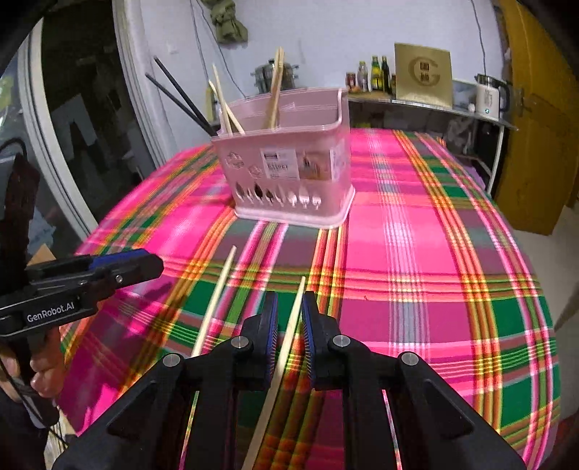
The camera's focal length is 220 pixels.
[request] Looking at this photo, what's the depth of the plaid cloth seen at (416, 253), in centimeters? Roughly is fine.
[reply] 19 centimeters.
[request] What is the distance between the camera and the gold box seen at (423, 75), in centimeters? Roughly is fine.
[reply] 66 centimeters.
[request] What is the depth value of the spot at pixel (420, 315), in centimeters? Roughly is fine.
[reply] 15 centimeters.
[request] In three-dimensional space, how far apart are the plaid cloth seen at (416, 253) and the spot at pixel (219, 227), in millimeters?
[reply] 230 millimeters.
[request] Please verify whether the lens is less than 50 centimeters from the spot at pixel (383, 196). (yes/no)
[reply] Yes.
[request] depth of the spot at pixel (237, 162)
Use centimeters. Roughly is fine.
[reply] 23 centimeters.
